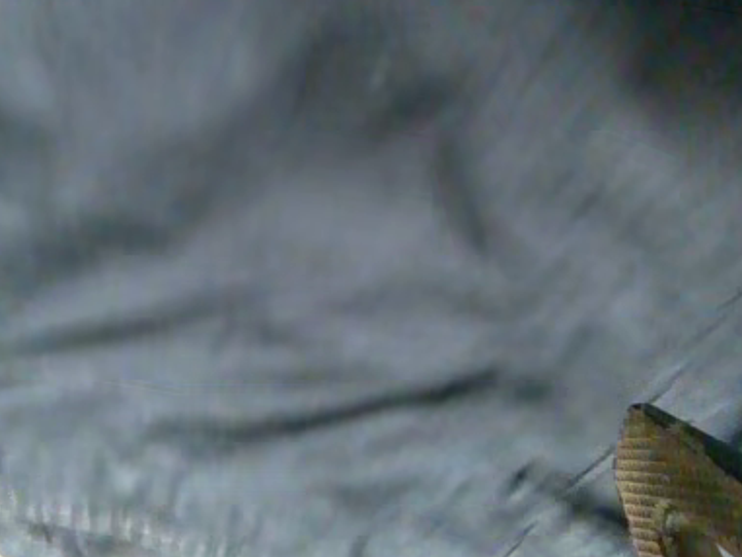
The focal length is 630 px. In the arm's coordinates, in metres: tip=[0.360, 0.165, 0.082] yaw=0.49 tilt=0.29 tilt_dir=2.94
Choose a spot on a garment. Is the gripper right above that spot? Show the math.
Garment: at (341, 189)
Spot straight below the gripper: (373, 272)
Error right in the picture: about -0.010 m
Error up in the picture: about 0.024 m
Picture right, in the arm's axes = (cos(yaw), sin(yaw)) = (cos(0.49), sin(0.49)) = (0.882, 0.471)
Picture up, in the arm's axes = (-sin(yaw), cos(yaw)) = (-0.471, 0.882)
Move = error right * picture right + error up * picture up = -0.010 * (0.882, 0.471) + 0.024 * (-0.471, 0.882) = (-0.020, 0.016) m
Target = tip + move = (0.360, 0.165) + (-0.020, 0.016) = (0.340, 0.181) m
Distance to move = sqrt((-0.020)^2 + 0.016^2) = 0.026 m
Lined up (within 0.02 m)? 0.026 >= 0.02, so no
